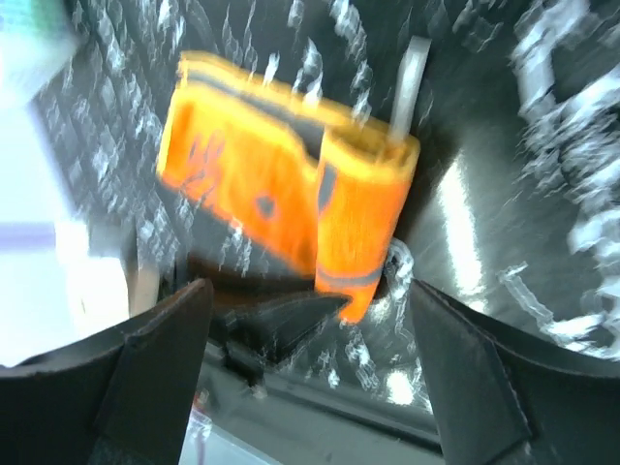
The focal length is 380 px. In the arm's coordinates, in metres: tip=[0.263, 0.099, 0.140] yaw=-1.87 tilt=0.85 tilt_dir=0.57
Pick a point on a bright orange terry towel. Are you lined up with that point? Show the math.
Bright orange terry towel: at (242, 174)
Spot straight below the gripper: (445, 210)
Gap right in the image: about -0.191 m
Gap up in the image: about 0.000 m
Image right, in the arm's axes = (cos(yaw), sin(yaw)) = (cos(-1.87), sin(-1.87)) = (-0.295, -0.956)
Image up, in the arm's axes = (-sin(yaw), cos(yaw)) = (0.956, -0.295)
Move = gap right * image right + gap up * image up = -0.191 * (-0.295, -0.956) + 0.000 * (0.956, -0.295) = (0.056, 0.183) m
New position = tip + move = (0.263, 0.099) + (0.056, 0.183) = (0.319, 0.282) m
Length of the move = sqrt(0.056^2 + 0.183^2) = 0.191 m
Lined up (within 0.02 m)? 0.191 >= 0.02, so no
